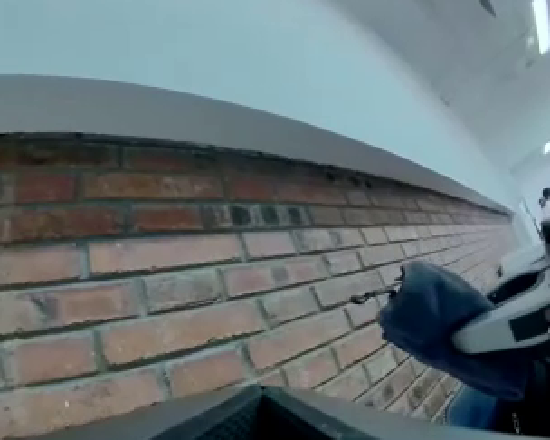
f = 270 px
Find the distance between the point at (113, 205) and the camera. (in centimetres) About 35.9 centimetres from the camera.
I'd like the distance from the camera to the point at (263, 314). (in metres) Its depth is about 0.413 metres.
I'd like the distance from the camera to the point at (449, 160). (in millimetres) I'd say 1179 millimetres.
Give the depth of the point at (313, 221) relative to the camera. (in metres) That's 0.596 metres.
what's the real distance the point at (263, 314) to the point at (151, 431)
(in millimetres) About 366 millimetres.
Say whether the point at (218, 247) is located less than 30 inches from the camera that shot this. Yes.
